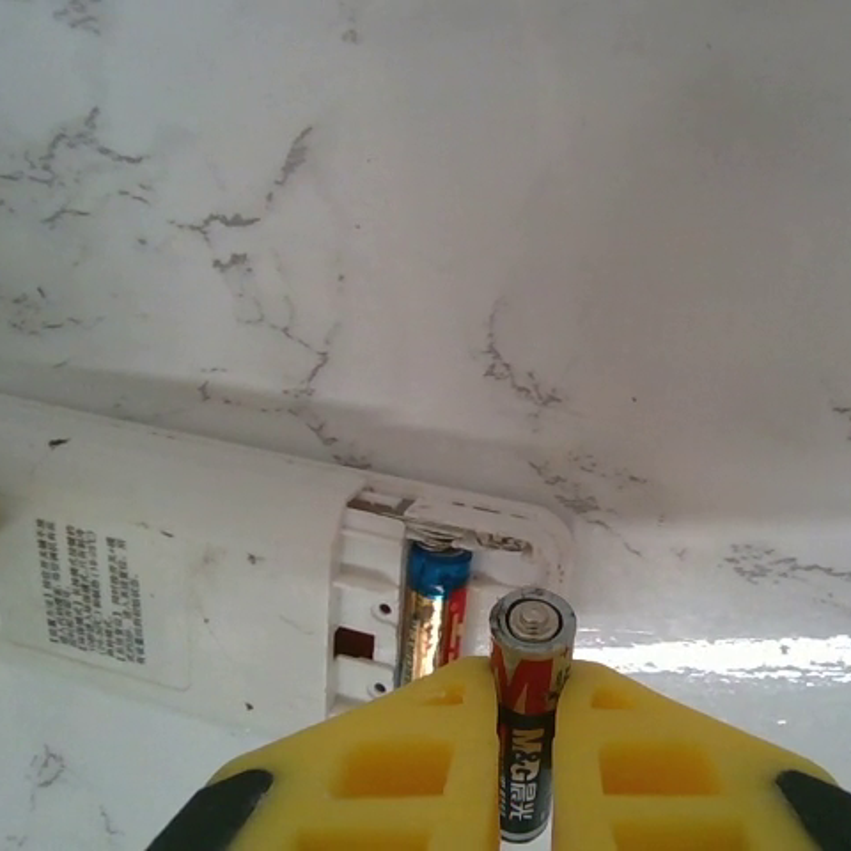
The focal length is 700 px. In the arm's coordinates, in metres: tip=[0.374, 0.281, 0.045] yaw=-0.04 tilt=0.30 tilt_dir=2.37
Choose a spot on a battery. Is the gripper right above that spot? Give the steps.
Battery: pixel (438, 571)
Where the gripper would land: (566, 598)
Gap right in the image ≈ -0.018 m
Gap up in the image ≈ 0.009 m
Image right, in the arm's axes = (cos(yaw), sin(yaw)) = (cos(-0.04), sin(-0.04)) = (0.999, -0.040)
Image up, in the arm's axes = (-sin(yaw), cos(yaw)) = (0.040, 0.999)
Move = gap right × image right + gap up × image up = -0.018 × (0.999, -0.040) + 0.009 × (0.040, 0.999) = (-0.018, 0.010) m
New position = tip + move = (0.374, 0.281) + (-0.018, 0.010) = (0.356, 0.291) m
Length of the move = √((-0.018)² + 0.010²) = 0.021 m
Lined up (within 0.02 m)? 0.021 ≥ 0.02, so no
